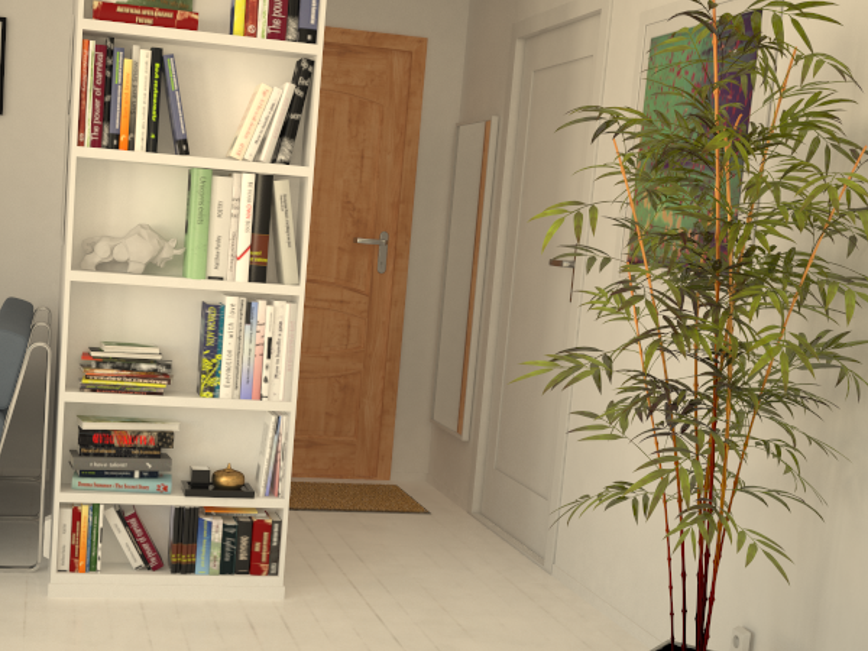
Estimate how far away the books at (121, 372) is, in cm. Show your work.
Edge pixels: (82, 371), (171, 376)
Physical span ≈ 27.0 cm
Apparent span = sqrt((171 - 82)^2 + (376 - 371)^2) = 89 px
Focal length ≈ 1280 px
Distance = focal length * physical span / apparent span = 1280 * 27.0 / 89 = 388.3 cm
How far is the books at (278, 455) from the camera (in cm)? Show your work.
Edge pixels: (283, 414), (273, 496)
Physical span ≈ 26.2 cm
Apparent span = sqrt((283 - 273)^2 + (496 - 414)^2) = 83 px
Distance = focal length * physical span / apparent span = 1280 * 26.2 / 83 = 404.0 cm
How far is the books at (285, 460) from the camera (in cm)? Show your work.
Edge pixels: (289, 415), (281, 497)
Physical span ≈ 26.0 cm
Apparent span = sqrt((289 - 281)^2 + (497 - 415)^2) = 82 px
Distance = focal length * physical span / apparent span = 1280 * 26.0 / 82 = 405.9 cm
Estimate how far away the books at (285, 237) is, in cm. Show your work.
Edge pixels: (280, 177), (289, 284)
Physical span ≈ 33.2 cm
Apparent span = sqrt((289 - 280)^2 + (284 - 177)^2) = 107 px
Distance = focal length * physical span / apparent span = 1280 * 33.2 / 107 = 397.2 cm
